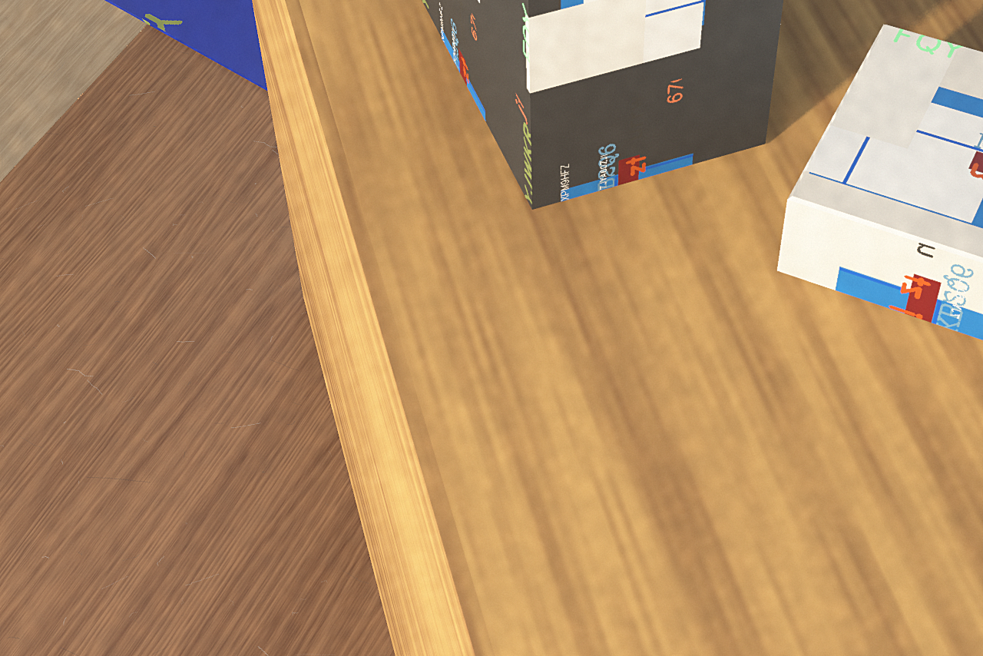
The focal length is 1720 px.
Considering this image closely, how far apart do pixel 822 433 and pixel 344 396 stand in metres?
0.298

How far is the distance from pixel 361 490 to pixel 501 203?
269 mm

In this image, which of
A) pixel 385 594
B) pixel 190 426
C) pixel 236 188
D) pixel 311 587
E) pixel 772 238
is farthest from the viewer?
pixel 236 188

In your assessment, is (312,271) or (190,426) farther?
(190,426)

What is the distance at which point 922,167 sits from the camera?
41.5 cm

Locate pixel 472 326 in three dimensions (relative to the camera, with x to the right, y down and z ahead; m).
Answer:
(-0.005, 0.000, 0.422)

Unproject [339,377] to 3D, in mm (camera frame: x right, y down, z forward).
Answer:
(-60, 19, 672)

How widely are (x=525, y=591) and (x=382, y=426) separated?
0.412ft

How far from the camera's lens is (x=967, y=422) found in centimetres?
39.9

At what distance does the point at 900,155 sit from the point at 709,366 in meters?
0.070

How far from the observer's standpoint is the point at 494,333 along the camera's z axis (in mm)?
420

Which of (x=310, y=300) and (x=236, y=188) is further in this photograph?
(x=236, y=188)

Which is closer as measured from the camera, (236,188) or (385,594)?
(385,594)

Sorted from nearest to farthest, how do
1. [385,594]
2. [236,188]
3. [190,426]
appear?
[385,594], [190,426], [236,188]

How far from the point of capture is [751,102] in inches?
17.52

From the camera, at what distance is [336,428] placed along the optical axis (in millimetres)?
792

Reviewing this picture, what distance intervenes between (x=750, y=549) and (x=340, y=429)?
39.8 cm

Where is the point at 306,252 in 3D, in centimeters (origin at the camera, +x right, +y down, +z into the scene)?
(-7.7, -3.2, 71.6)

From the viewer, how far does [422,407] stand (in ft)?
1.333

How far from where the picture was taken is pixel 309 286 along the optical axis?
751 mm

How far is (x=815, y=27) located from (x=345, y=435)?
306 millimetres

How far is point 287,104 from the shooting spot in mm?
612

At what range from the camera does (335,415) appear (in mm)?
780
